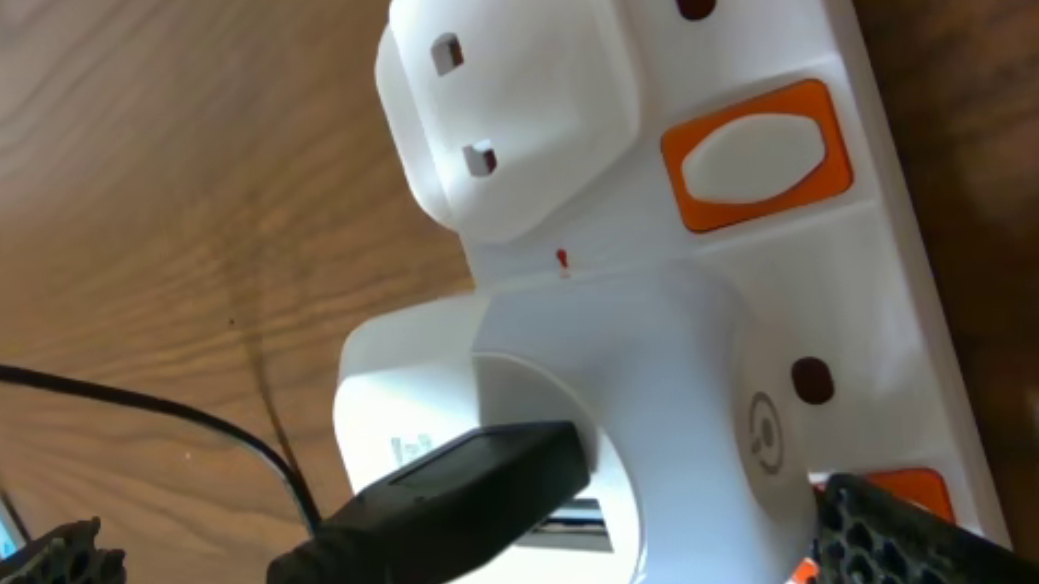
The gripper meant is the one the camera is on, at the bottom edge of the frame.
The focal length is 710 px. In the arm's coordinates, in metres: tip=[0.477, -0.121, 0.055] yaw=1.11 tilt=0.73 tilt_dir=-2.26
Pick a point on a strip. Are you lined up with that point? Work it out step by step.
Strip: at (876, 285)
Going straight down, the gripper lands at: (648, 406)
Error right in the picture: about 0.039 m
Error up in the picture: about 0.036 m
Picture right, in the arm's axes = (cos(yaw), sin(yaw)) = (cos(1.11), sin(1.11)) = (0.445, 0.896)
Picture up, in the arm's axes = (-sin(yaw), cos(yaw)) = (-0.896, 0.445)
Move = error right * picture right + error up * picture up = 0.039 * (0.445, 0.896) + 0.036 * (-0.896, 0.445) = (-0.015, 0.051) m
New position = tip + move = (0.477, -0.121) + (-0.015, 0.051) = (0.462, -0.070) m
Length of the move = sqrt((-0.015)^2 + 0.051^2) = 0.053 m
Lined up (within 0.02 m)? 0.053 >= 0.02, so no
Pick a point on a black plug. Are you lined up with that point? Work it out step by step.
Black plug: at (438, 501)
Going straight down, the gripper lands at: (648, 406)
Error right in the picture: about 0.015 m (as if seen from straight overhead; perspective puts the point's pixel left of the landing spot)
Error up in the picture: about 0.023 m (as if seen from straight overhead; perspective puts the point's pixel below the landing spot)
Picture right, in the arm's axes = (cos(yaw), sin(yaw)) = (cos(1.11), sin(1.11)) = (0.445, 0.896)
Picture up, in the arm's axes = (-sin(yaw), cos(yaw)) = (-0.896, 0.445)
Move = error right * picture right + error up * picture up = 0.015 * (0.445, 0.896) + 0.023 * (-0.896, 0.445) = (-0.014, 0.024) m
New position = tip + move = (0.477, -0.121) + (-0.014, 0.024) = (0.463, -0.097) m
Length of the move = sqrt((-0.014)^2 + 0.024^2) = 0.028 m
Lined up (within 0.02 m)? 0.028 >= 0.02, so no
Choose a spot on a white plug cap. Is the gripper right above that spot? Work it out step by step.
White plug cap: at (502, 73)
Going straight down, the gripper lands at: (648, 406)
Error right in the picture: about -0.015 m
Error up in the picture: about 0.064 m
Picture right, in the arm's axes = (cos(yaw), sin(yaw)) = (cos(1.11), sin(1.11)) = (0.445, 0.896)
Picture up, in the arm's axes = (-sin(yaw), cos(yaw)) = (-0.896, 0.445)
Move = error right * picture right + error up * picture up = -0.015 * (0.445, 0.896) + 0.064 * (-0.896, 0.445) = (-0.064, 0.015) m
New position = tip + move = (0.477, -0.121) + (-0.064, 0.015) = (0.413, -0.106) m
Length of the move = sqrt((-0.064)^2 + 0.015^2) = 0.066 m
Lined up (within 0.02 m)? 0.066 >= 0.02, so no
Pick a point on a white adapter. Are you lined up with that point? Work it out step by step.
White adapter: at (615, 414)
Going straight down, the gripper lands at: (648, 406)
Error right in the picture: about 0.021 m (as if seen from straight overhead; perspective puts the point's pixel left of the landing spot)
Error up in the picture: about 0.026 m
Picture right, in the arm's axes = (cos(yaw), sin(yaw)) = (cos(1.11), sin(1.11)) = (0.445, 0.896)
Picture up, in the arm's axes = (-sin(yaw), cos(yaw)) = (-0.896, 0.445)
Move = error right * picture right + error up * picture up = 0.021 * (0.445, 0.896) + 0.026 * (-0.896, 0.445) = (-0.014, 0.030) m
New position = tip + move = (0.477, -0.121) + (-0.014, 0.030) = (0.463, -0.091) m
Length of the move = sqrt((-0.014)^2 + 0.030^2) = 0.033 m
Lined up (within 0.02 m)? 0.033 >= 0.02, so no
